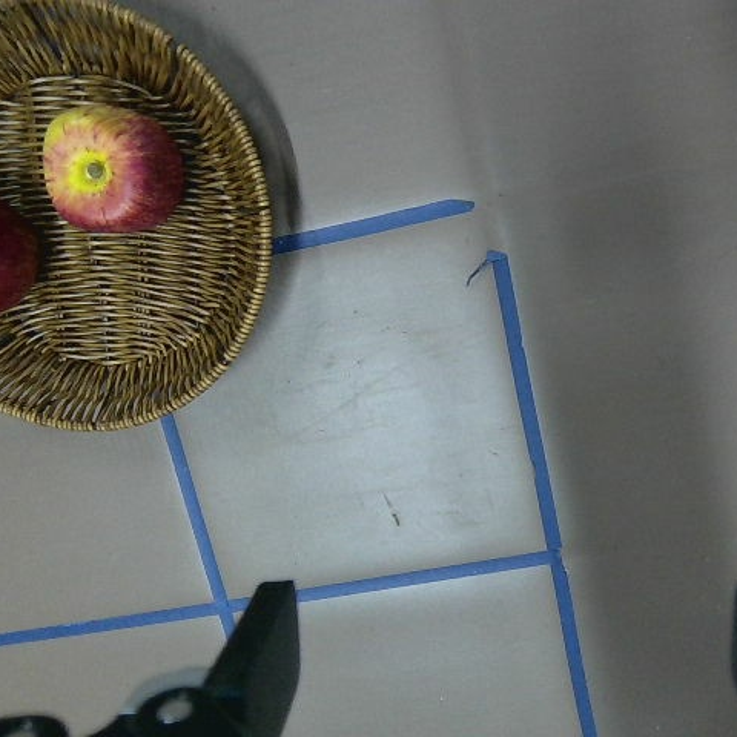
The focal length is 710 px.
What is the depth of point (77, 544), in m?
0.501
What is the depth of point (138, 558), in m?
0.500
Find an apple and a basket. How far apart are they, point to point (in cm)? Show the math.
Apple: pixel (112, 166), depth ≈ 37.4 cm
Basket: pixel (223, 307), depth ≈ 44.5 cm
Gap across the image ≈ 7.7 cm
Depth gap = 44.5 − 37.4 = 7.1 cm
Total distance = √(gap across the image² + depth gap²) = √(7.7² + 7.1²) = 10.5 cm
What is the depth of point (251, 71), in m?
0.423
